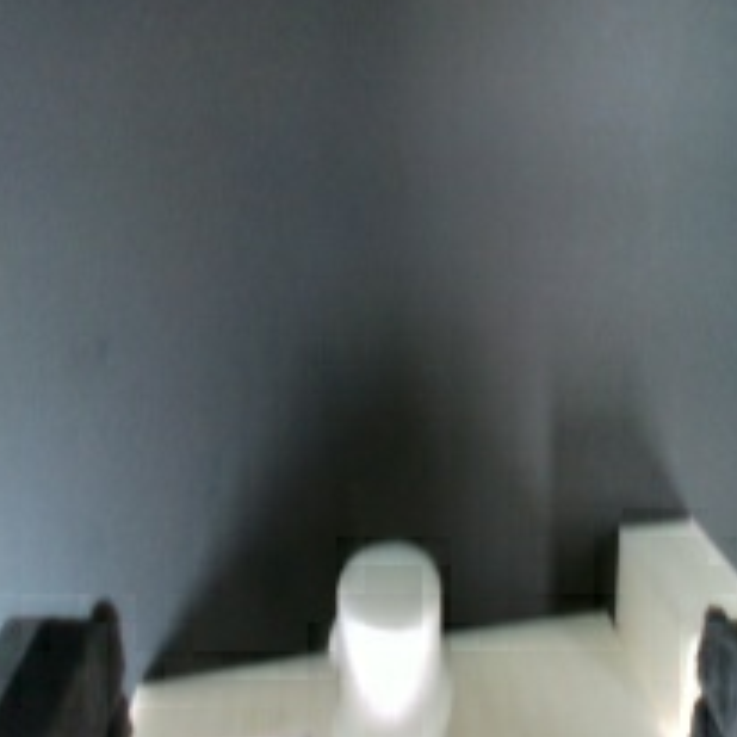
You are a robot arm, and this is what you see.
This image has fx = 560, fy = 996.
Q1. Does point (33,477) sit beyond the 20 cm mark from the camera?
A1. Nope.

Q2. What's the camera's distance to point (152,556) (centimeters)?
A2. 13.6 cm.

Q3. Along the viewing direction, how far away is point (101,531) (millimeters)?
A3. Somewhere near 134 mm.

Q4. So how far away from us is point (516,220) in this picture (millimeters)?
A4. Point (516,220) sits about 131 mm away.

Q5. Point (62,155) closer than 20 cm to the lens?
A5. Yep.

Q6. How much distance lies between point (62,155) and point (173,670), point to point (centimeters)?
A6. Approximately 7.3 cm.

